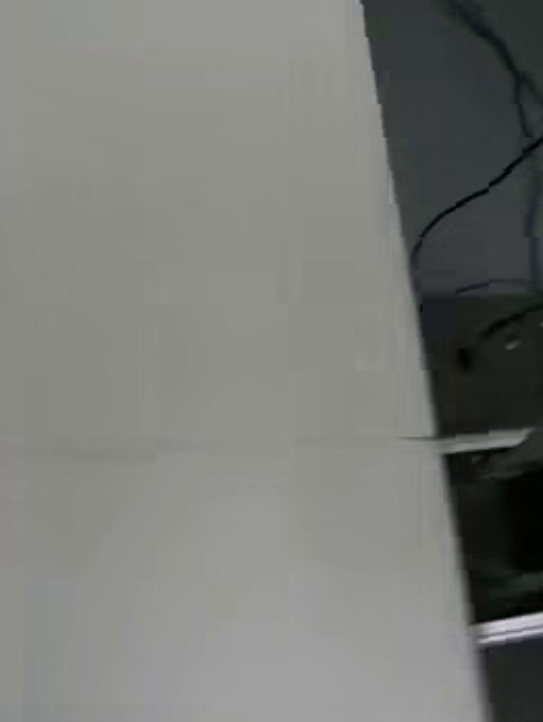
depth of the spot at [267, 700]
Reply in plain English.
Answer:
The spot at [267, 700] is at a depth of 32.8 centimeters.
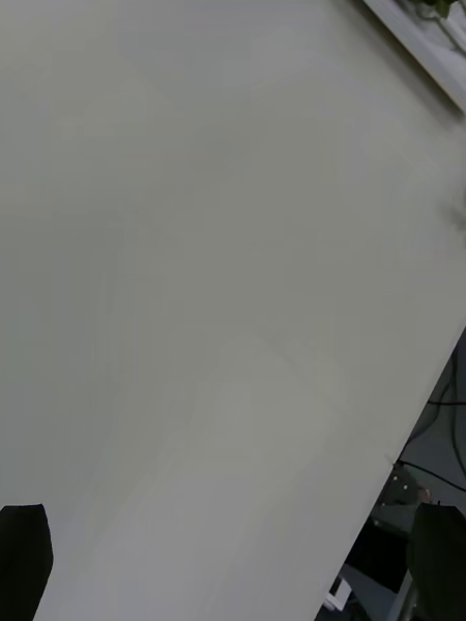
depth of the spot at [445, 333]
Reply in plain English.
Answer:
The spot at [445, 333] is at a depth of 48.3 centimeters.
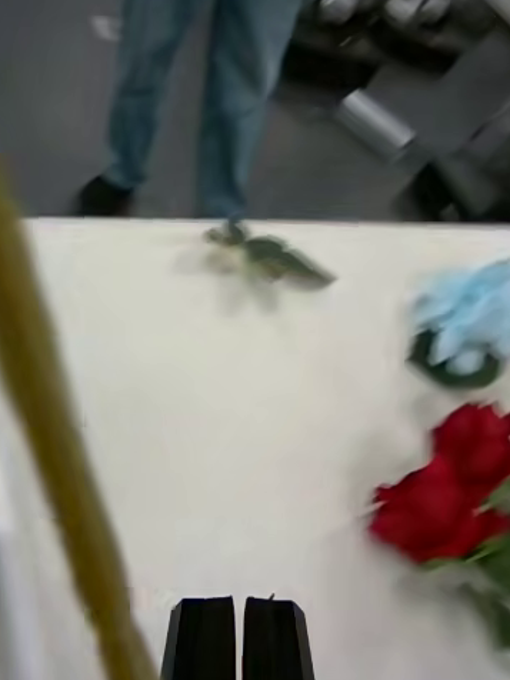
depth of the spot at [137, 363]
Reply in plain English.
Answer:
The spot at [137, 363] is at a depth of 40.5 centimeters.
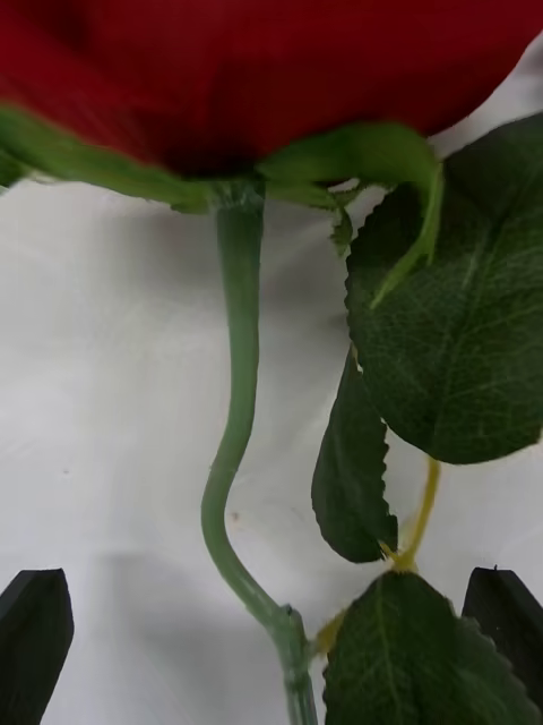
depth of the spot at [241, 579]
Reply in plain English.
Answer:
The spot at [241, 579] is at a depth of 12.0 centimeters.
